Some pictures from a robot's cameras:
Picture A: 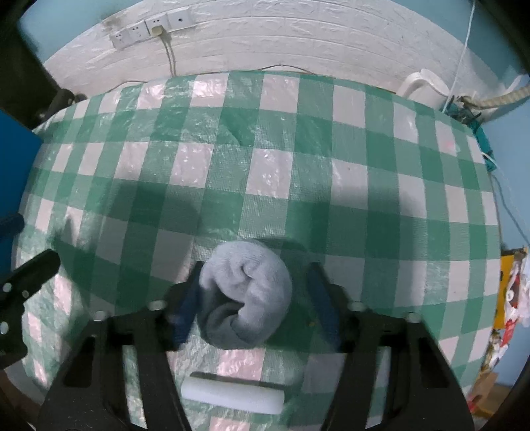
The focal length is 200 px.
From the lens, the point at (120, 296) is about five inches away.
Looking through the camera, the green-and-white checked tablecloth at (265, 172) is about six inches away.
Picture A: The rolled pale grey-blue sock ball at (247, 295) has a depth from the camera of three inches.
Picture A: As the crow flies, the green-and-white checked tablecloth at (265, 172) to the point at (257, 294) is three inches.
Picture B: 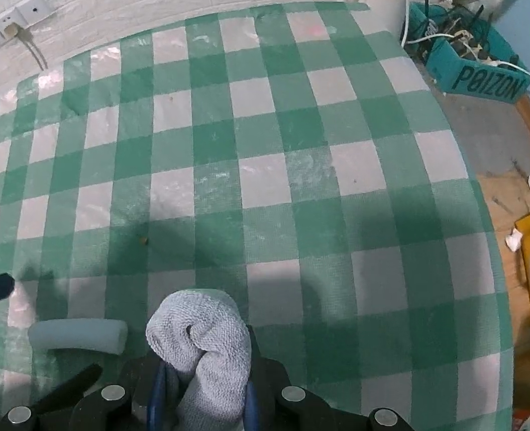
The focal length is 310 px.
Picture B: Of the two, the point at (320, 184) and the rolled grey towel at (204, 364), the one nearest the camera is the rolled grey towel at (204, 364).
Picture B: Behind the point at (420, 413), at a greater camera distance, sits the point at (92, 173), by three inches.
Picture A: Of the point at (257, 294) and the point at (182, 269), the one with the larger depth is the point at (182, 269).
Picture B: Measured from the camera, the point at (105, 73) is nine inches away.
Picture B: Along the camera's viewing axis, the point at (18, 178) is eight inches out.
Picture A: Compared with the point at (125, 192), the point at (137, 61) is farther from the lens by fifteen inches.
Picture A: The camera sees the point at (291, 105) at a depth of six inches.
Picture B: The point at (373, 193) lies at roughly seven inches from the camera.
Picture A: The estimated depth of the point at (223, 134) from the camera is six inches.
